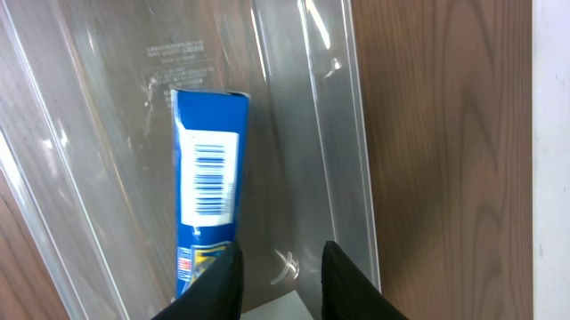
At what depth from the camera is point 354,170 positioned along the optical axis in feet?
0.849

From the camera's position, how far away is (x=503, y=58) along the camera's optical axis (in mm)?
294

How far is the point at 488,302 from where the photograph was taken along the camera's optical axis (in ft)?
1.220

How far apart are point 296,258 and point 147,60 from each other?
0.193 m

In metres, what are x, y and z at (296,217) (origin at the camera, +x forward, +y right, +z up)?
(0.246, 0.012, -0.050)

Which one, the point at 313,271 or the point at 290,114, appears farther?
the point at 313,271

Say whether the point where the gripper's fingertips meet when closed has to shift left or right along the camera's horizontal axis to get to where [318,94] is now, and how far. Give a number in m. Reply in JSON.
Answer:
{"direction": "right", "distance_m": 0.029}

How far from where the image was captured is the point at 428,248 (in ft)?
1.028

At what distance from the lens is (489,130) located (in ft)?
1.011

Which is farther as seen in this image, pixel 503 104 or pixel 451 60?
pixel 503 104

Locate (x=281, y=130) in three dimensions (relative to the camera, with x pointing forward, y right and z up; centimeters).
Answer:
(22.7, 0.0, 2.2)

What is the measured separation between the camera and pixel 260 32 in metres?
0.206

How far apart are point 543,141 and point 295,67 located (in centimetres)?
29.1

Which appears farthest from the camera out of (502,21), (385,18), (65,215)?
(502,21)

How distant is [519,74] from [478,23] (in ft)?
0.280

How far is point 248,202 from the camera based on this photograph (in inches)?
8.95

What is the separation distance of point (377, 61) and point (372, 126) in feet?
0.182

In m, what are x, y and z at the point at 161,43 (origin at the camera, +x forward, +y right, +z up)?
(0.185, -0.078, 0.075)

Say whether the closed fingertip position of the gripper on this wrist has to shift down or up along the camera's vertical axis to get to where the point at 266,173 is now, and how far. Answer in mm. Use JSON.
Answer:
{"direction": "up", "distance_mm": 23}

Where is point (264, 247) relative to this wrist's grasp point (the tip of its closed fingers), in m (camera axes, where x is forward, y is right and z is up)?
(0.146, -0.015, -0.039)

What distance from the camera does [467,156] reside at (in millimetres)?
305

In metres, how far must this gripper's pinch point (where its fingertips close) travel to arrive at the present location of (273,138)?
0.140

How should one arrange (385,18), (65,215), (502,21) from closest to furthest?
(65,215)
(385,18)
(502,21)

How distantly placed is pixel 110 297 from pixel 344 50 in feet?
0.836

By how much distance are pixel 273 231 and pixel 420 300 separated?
0.211m

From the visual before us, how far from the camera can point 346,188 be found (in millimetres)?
259

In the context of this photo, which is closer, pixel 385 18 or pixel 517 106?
pixel 385 18
